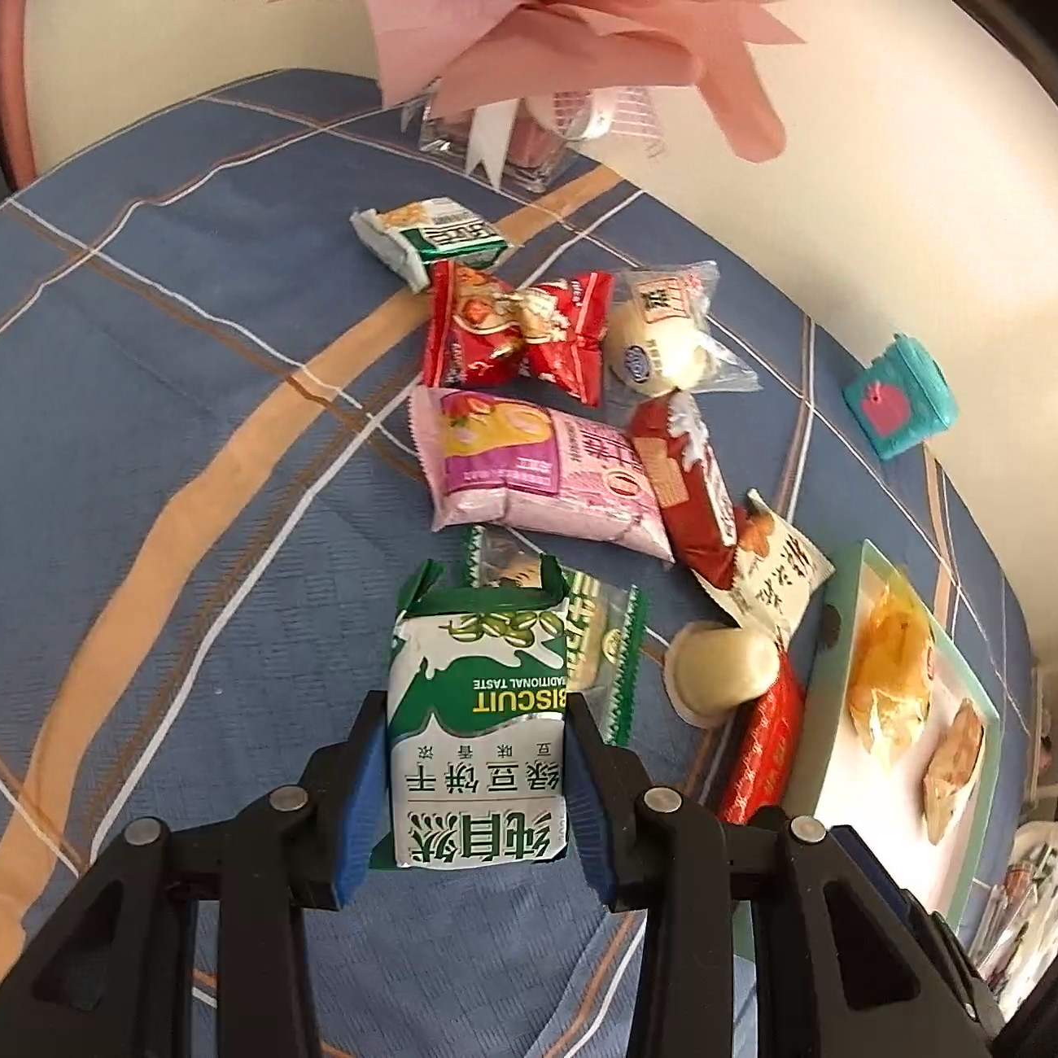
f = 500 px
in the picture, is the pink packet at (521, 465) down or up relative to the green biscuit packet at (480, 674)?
up
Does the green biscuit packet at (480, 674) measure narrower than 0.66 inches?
no
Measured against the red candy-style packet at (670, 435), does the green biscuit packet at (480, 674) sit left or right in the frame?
left
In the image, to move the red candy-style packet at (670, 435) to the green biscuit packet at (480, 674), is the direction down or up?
down
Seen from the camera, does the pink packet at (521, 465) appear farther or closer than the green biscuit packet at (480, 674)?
farther
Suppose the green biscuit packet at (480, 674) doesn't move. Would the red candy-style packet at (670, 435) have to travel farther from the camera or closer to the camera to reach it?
closer
